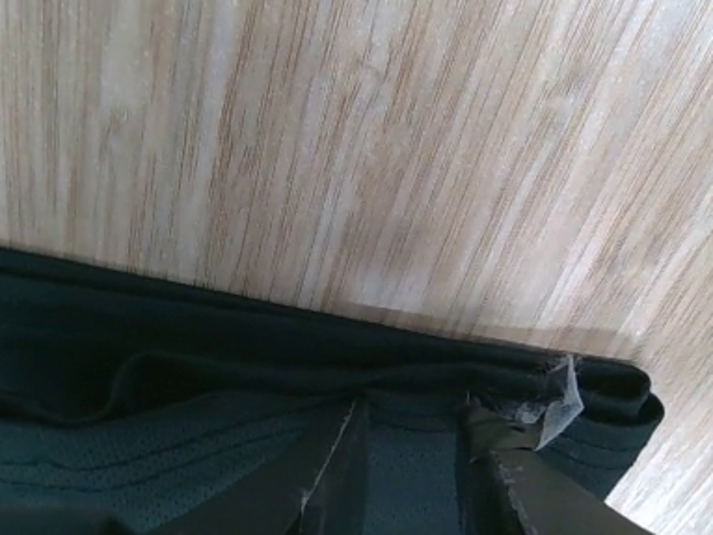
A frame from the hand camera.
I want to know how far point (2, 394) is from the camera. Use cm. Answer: Roughly 14.0 centimeters.
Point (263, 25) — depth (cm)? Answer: Around 10.7 centimeters.
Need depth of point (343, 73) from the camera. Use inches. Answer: Roughly 4.4 inches from the viewpoint.
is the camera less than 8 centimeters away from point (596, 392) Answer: Nope.
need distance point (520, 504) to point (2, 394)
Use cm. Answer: About 10.1 centimeters.
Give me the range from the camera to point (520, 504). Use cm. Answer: Around 8.7 centimeters.
